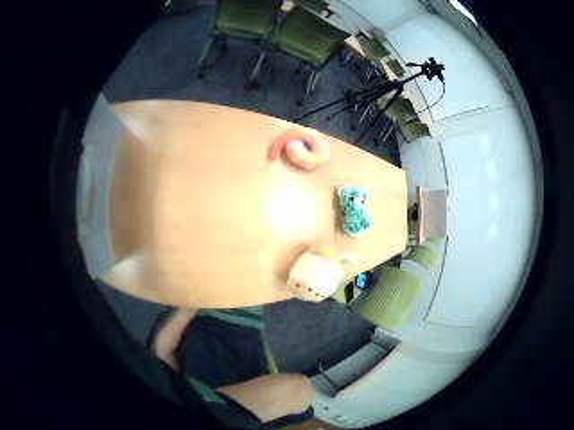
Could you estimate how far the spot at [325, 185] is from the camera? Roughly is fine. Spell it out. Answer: Thirty-six centimetres
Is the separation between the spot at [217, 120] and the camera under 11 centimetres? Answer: No
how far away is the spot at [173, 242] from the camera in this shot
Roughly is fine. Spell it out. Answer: Twenty centimetres
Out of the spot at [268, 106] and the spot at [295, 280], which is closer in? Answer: The spot at [295, 280]
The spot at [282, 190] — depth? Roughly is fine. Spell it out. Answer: Thirty-one centimetres
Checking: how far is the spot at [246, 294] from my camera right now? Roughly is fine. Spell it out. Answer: Twenty-seven centimetres
